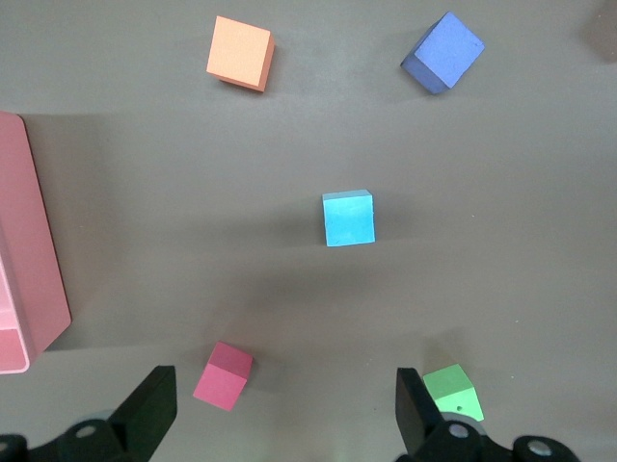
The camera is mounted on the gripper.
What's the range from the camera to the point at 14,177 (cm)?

45.1 cm

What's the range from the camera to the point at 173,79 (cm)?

47.5 cm

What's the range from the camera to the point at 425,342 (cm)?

57.5 cm

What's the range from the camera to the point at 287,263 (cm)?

53.9 cm

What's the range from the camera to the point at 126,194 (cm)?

50.9 cm

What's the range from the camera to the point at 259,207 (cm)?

51.8 cm

